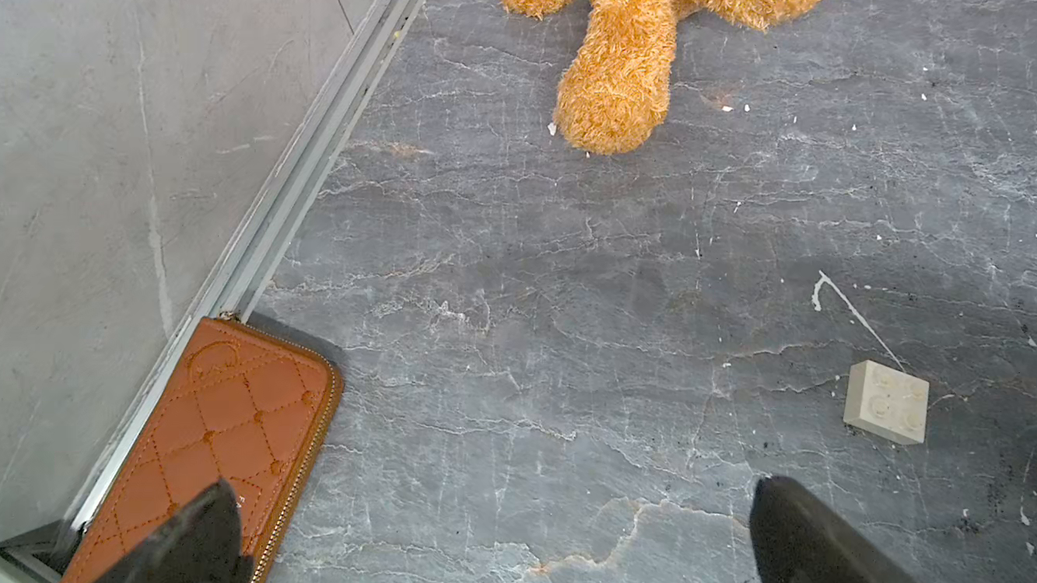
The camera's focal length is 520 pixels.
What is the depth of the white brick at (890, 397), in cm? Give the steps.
Real size ≈ 3.6 cm
Edges: (876, 435), (900, 371)
Size in pixels = √((900 - 876)² + (435 - 371)²) = 68 px
Distance from the camera = focal length · real size / size in pixels = 520 · 3.6 / 68 = 27.5 cm
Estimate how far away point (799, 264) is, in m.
0.335
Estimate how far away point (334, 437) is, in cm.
31.9
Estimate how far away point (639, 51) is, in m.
0.337
